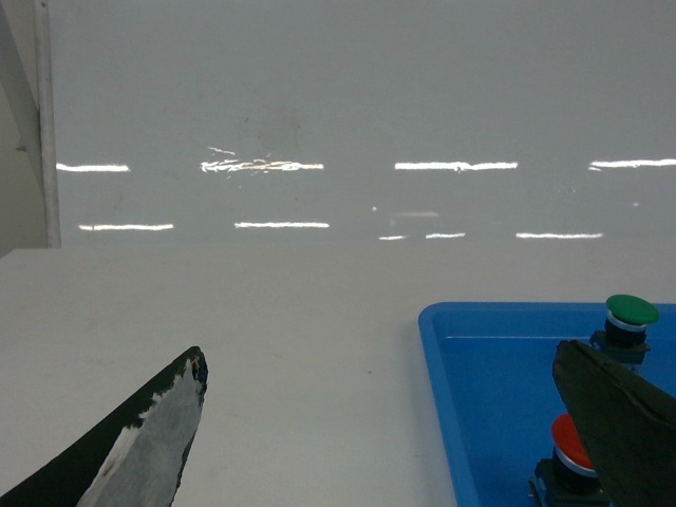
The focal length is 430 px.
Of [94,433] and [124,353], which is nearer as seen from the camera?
[94,433]

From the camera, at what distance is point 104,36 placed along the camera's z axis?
1.933 feet

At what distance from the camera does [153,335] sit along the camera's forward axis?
44.8cm

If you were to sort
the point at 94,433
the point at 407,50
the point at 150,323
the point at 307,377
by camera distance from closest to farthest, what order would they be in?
1. the point at 94,433
2. the point at 307,377
3. the point at 150,323
4. the point at 407,50

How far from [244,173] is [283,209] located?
0.251 feet

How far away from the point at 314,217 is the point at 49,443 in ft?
1.356

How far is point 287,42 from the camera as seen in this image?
1.929 feet

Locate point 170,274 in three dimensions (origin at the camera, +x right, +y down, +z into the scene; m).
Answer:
(-0.230, 0.013, 0.556)

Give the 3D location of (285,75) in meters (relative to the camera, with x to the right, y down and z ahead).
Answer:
(-0.086, -0.264, 0.595)

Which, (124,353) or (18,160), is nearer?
(124,353)

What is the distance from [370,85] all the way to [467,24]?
15.7cm

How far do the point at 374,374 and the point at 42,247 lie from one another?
22.50 inches

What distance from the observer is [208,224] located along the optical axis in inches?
25.10

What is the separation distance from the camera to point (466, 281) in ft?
1.735

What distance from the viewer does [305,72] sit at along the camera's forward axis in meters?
0.593

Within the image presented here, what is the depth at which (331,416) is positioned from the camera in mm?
354

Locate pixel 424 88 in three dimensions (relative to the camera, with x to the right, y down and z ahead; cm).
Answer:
(10.7, -24.8, 59.8)

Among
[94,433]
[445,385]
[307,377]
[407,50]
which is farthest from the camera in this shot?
[407,50]

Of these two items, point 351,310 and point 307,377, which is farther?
point 351,310

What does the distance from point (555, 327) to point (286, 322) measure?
0.277m

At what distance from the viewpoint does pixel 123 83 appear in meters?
0.601

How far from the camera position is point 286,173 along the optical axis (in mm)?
625

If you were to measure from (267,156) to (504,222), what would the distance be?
36.4 centimetres
